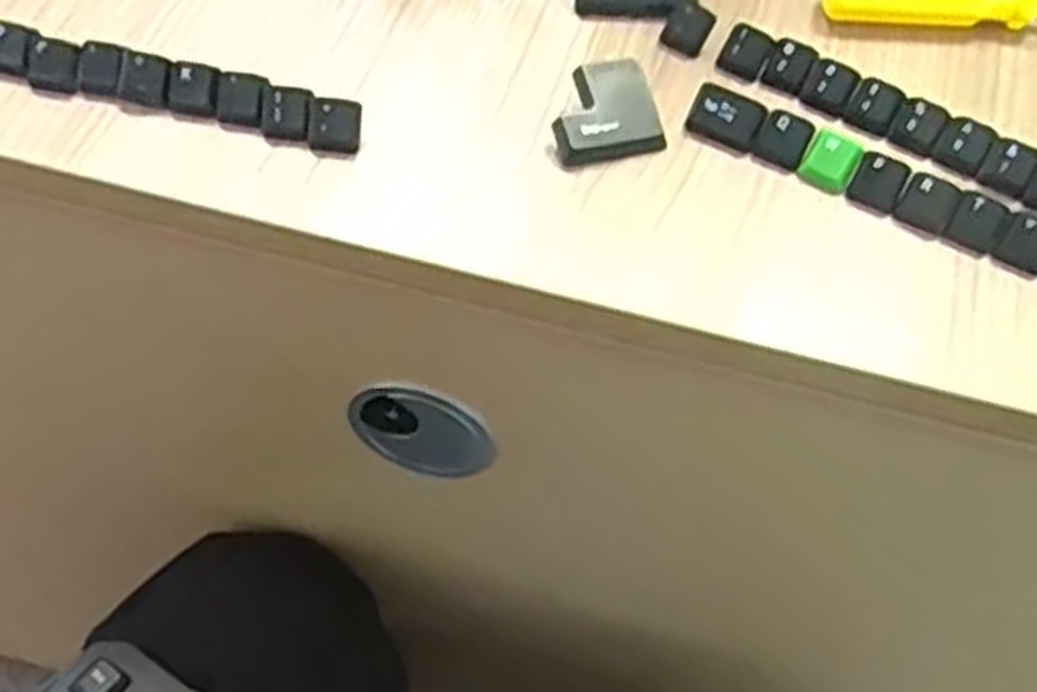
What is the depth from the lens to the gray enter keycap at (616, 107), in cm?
36.9
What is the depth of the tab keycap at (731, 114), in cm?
37.4
